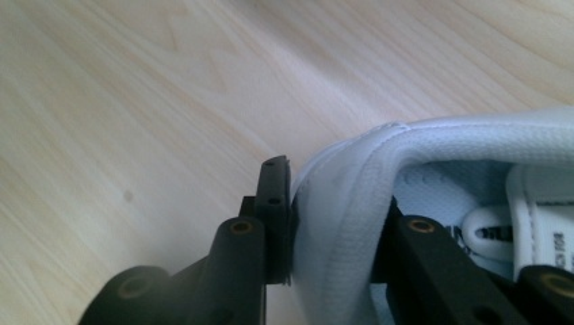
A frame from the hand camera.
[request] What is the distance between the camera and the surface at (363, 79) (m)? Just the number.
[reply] 0.160
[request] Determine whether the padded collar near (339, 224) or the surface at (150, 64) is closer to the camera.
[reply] padded collar near (339, 224)
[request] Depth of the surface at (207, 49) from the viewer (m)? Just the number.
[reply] 0.173
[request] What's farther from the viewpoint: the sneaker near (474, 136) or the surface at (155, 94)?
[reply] surface at (155, 94)
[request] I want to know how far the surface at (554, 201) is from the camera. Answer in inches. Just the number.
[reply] 4.4
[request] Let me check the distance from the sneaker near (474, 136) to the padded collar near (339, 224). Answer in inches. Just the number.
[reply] 2.0
